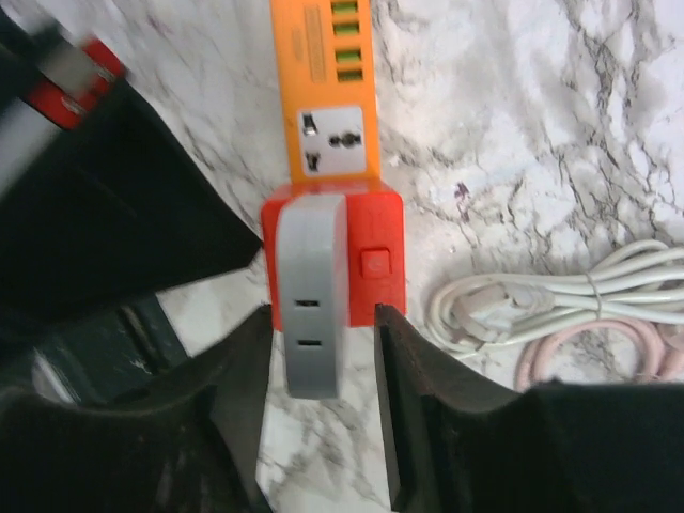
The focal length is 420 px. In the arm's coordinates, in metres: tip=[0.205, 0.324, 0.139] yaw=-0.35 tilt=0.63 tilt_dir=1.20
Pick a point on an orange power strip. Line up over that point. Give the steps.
Orange power strip: at (324, 36)
Where the gripper would land: (328, 314)
Offset right in the picture: about -0.002 m
Offset up in the picture: about 0.112 m
Picture right, in the arm's axes = (cos(yaw), sin(yaw)) = (cos(-0.35), sin(-0.35)) = (0.939, -0.343)
Picture up, in the arm's axes = (-sin(yaw), cos(yaw)) = (0.343, 0.939)
Move = offset right * picture right + offset up * picture up = -0.002 * (0.939, -0.343) + 0.112 * (0.343, 0.939) = (0.037, 0.106) m
Goal = tip + move = (0.205, 0.324) + (0.037, 0.106) = (0.242, 0.430) m
Length of the move = sqrt(0.037^2 + 0.106^2) = 0.112 m
Lined up before the move (within 0.02 m)? 0.112 >= 0.02, so no
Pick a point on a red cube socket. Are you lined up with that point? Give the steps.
Red cube socket: at (374, 205)
Where the gripper would land: (328, 314)
Offset right in the picture: about 0.018 m
Offset up in the picture: about 0.035 m
Picture right, in the arm's axes = (cos(yaw), sin(yaw)) = (cos(-0.35), sin(-0.35)) = (0.939, -0.343)
Picture up, in the arm's axes = (-sin(yaw), cos(yaw)) = (0.343, 0.939)
Move = offset right * picture right + offset up * picture up = 0.018 * (0.939, -0.343) + 0.035 * (0.343, 0.939) = (0.029, 0.027) m
Goal = tip + move = (0.205, 0.324) + (0.029, 0.027) = (0.234, 0.351) m
Length of the move = sqrt(0.029^2 + 0.027^2) = 0.040 m
Lined up (within 0.02 m)? 0.040 >= 0.02, so no
